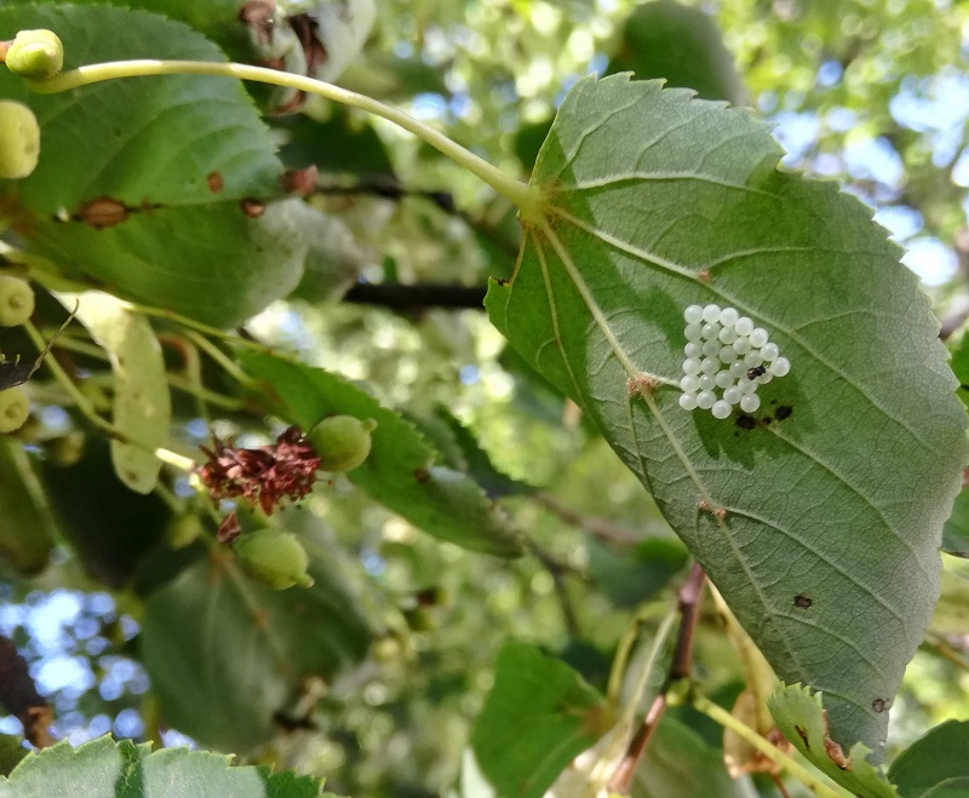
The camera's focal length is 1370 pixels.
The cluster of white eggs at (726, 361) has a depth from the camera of 108 millimetres.
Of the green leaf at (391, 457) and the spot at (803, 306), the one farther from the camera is the green leaf at (391, 457).
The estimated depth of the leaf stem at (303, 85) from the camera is 111 millimetres.
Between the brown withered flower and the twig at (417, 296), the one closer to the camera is the brown withered flower.
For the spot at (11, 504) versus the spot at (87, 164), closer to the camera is the spot at (87, 164).
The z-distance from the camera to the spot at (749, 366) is 108 millimetres.
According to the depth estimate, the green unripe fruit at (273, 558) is 116 millimetres from the camera.
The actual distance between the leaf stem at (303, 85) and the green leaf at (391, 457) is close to 36 millimetres.
